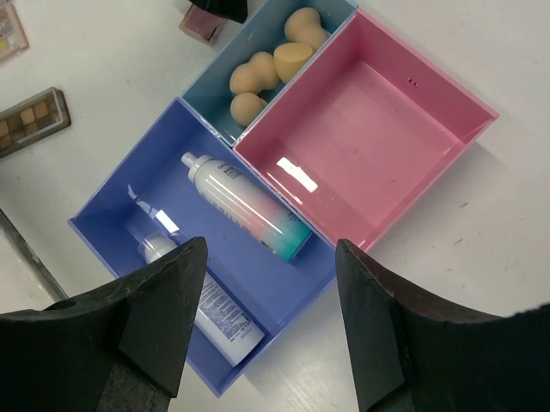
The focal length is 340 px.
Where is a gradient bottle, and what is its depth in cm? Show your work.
Position in the image: (241, 206)
Endpoints: (229, 217), (255, 185)
Size in pixels = sqrt((255 - 229)^2 + (217 - 185)^2) = 41 px
Real size ≈ 4.1 cm
Distance = focal length * real size / size in pixels = 340 * 4.1 / 41 = 34.0 cm
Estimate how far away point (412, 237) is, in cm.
34.1
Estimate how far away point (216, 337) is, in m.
0.324
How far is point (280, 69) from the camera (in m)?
0.326
